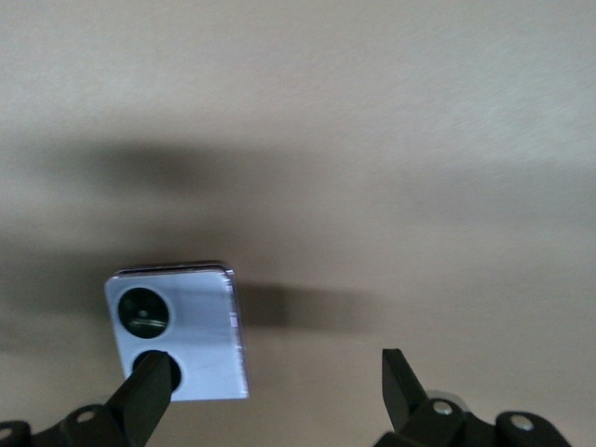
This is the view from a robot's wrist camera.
distance from camera to pixel (508, 176) = 7 inches
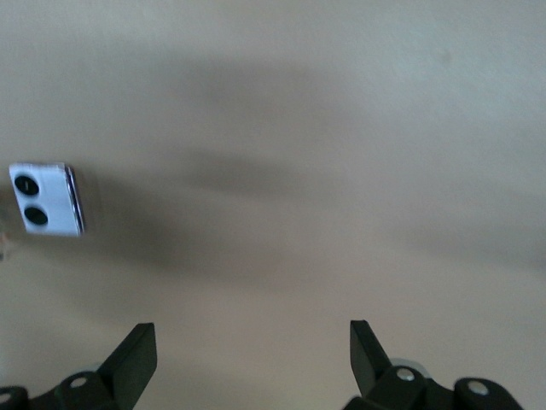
distance from camera to pixel (244, 300) = 17 inches
